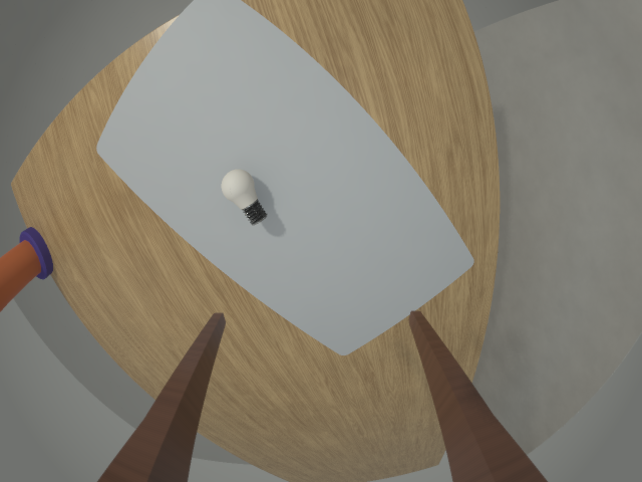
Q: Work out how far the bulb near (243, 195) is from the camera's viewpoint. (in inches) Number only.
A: 7.5
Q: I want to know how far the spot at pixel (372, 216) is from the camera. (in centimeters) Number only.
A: 22.7
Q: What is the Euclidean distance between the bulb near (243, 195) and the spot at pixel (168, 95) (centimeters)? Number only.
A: 12.1
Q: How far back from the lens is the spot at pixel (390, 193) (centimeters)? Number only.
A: 21.8
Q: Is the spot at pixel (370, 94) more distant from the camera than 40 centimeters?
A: no
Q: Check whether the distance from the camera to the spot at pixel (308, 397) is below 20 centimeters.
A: no
